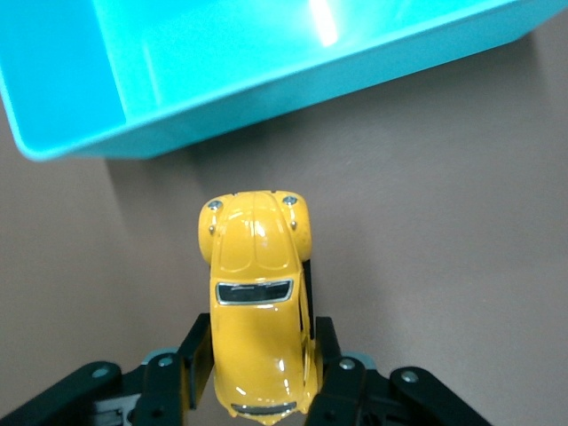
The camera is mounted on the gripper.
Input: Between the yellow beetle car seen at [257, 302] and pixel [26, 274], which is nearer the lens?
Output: the yellow beetle car seen at [257, 302]
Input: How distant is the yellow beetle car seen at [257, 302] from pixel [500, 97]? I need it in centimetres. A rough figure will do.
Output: 23 centimetres
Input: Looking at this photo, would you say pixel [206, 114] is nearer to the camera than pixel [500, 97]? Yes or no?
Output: yes
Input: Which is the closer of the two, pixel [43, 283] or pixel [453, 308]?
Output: pixel [453, 308]
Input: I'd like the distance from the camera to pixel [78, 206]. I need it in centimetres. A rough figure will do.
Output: 29 centimetres
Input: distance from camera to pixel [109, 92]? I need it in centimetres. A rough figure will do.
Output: 27 centimetres
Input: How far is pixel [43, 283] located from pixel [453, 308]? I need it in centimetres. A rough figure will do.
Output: 34 centimetres
